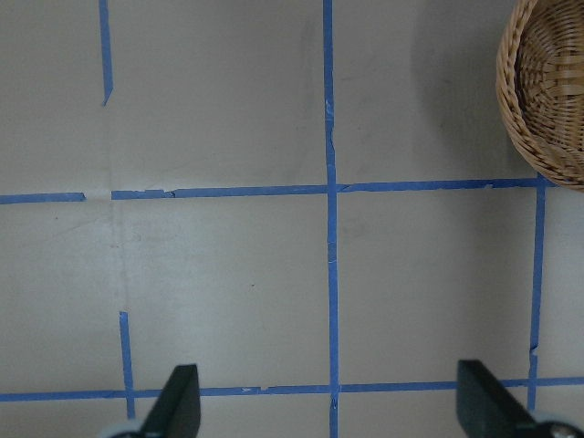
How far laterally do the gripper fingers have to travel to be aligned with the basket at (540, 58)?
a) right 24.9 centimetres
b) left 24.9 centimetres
a)
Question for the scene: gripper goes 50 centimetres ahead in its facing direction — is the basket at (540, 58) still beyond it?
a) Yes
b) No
b)
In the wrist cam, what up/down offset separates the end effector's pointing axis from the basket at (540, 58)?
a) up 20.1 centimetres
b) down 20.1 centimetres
a)
